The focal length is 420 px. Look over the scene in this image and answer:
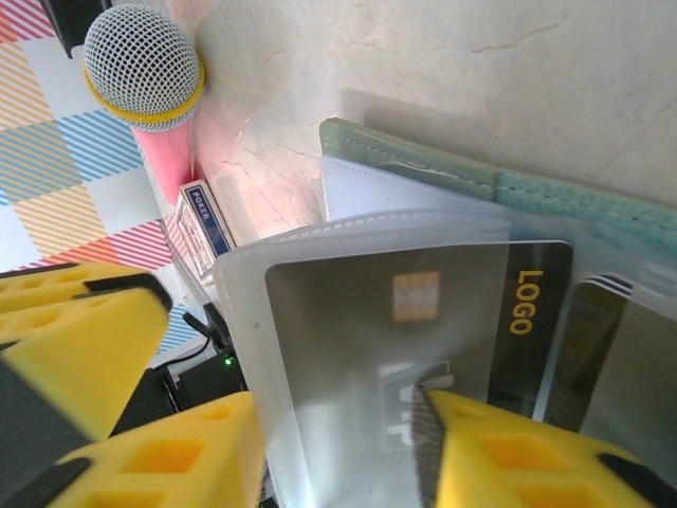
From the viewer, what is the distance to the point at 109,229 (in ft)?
2.002

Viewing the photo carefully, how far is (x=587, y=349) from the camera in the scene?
0.066 m

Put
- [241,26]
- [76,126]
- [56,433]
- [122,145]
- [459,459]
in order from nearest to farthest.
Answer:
[459,459]
[56,433]
[241,26]
[76,126]
[122,145]

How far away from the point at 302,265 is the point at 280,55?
97 mm

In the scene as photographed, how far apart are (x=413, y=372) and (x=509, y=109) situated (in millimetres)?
54

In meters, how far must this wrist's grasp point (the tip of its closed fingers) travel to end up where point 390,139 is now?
0.066

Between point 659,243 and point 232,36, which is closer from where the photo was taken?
point 659,243

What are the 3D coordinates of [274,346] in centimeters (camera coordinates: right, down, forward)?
(-1.1, 1.7, 7.7)

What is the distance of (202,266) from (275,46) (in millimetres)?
213

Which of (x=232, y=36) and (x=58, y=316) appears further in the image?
(x=232, y=36)

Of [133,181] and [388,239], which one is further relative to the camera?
[133,181]

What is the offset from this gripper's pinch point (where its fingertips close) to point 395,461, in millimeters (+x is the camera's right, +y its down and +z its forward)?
(12, 11, 0)

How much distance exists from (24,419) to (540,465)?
0.114 m

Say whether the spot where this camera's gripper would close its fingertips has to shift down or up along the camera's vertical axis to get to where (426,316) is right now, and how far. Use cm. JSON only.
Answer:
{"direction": "up", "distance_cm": 2.4}

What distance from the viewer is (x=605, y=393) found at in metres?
0.065

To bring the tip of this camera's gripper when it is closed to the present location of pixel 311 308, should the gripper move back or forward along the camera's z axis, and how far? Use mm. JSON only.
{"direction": "back", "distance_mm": 19}

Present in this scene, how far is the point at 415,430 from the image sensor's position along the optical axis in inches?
3.52

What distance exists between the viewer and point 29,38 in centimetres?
46.4

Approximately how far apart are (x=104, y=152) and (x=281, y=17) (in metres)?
0.527

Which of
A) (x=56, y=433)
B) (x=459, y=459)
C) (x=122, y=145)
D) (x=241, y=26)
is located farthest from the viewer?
(x=122, y=145)

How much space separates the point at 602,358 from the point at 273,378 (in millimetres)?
56

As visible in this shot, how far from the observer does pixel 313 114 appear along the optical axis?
0.136m

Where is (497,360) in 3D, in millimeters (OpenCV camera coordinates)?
(32, 20, 81)

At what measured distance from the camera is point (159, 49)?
7.07 inches

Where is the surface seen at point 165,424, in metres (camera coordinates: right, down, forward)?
(-0.030, 0.030, 0.073)

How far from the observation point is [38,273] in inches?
5.70

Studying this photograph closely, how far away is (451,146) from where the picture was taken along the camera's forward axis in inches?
3.61
